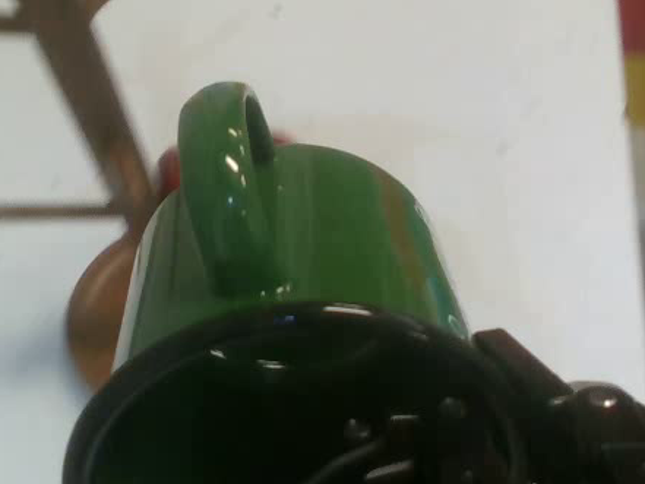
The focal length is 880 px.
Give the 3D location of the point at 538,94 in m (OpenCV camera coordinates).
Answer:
(0.159, -0.109, 0.653)

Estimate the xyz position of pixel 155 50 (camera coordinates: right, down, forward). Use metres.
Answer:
(-0.131, -0.151, 0.696)

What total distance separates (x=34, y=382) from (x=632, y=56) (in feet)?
3.134

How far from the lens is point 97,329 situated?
54.4cm

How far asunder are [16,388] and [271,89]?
0.922 feet

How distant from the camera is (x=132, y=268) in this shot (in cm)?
56.6

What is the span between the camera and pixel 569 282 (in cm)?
56.3

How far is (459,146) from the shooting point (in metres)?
0.629

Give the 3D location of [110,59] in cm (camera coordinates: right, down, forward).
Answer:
(-16.6, -14.3, 69.1)

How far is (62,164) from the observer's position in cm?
63.6

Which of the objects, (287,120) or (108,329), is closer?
(108,329)

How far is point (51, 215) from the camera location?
1.380 feet

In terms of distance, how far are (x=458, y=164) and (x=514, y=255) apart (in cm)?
8.2

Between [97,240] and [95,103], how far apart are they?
0.250m

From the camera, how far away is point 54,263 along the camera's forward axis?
23.22 inches

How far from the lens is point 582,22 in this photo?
0.691m

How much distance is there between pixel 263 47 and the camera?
692 mm

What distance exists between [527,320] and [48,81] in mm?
400

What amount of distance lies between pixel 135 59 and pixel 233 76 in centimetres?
8.1

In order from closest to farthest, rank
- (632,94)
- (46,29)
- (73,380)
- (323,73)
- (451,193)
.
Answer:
(46,29) < (73,380) < (451,193) < (323,73) < (632,94)

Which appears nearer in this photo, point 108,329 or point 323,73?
point 108,329

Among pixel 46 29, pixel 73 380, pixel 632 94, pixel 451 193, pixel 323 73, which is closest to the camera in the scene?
pixel 46 29
